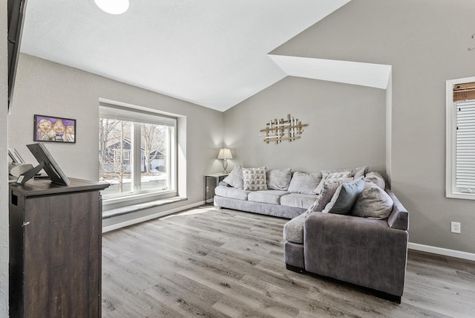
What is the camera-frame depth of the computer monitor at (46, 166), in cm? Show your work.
Edge pixels: (16, 181), (69, 181)
Real span parallel to the image plane ≈ 29.3 cm
Span in pixels = 69 - 16 = 53 px
Focal length ≈ 210 px
Depth = focal length * real span / span in pixels = 210 * 29.3 / 53 = 116.1 cm
